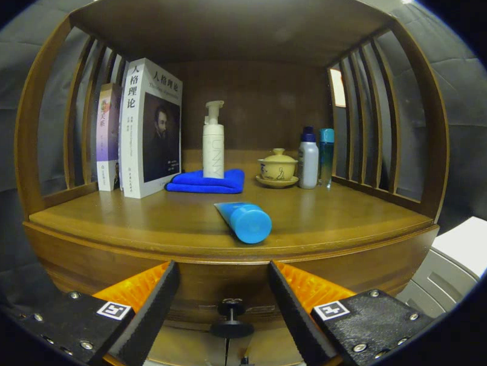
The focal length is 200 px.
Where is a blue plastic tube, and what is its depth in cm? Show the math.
Position in the image: (245, 221)
Edges: (229, 229), (261, 208)
Span in the image = sqrt((261 - 229)^2 + (229 - 208)^2) = 38 px
True span: about 3.2 cm
Depth = focal length * true span / span in the image = 200 * 3.2 / 38 = 16.8 cm
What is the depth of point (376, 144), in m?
0.278
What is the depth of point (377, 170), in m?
0.282
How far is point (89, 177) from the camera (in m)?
0.308
